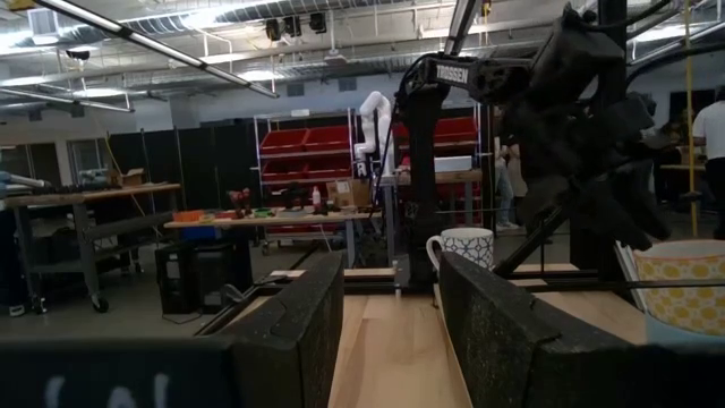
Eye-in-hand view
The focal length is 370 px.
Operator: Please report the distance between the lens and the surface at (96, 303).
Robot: 2.93 m
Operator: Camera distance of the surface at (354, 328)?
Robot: 0.62 m
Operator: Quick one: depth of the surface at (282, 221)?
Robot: 2.64 m
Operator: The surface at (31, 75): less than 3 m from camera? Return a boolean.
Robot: false
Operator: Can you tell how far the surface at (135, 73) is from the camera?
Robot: 4.79 m
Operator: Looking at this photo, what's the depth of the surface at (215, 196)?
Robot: 4.24 m
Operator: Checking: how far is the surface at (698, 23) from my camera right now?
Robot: 4.15 m
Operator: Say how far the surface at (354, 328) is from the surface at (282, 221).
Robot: 2.10 m
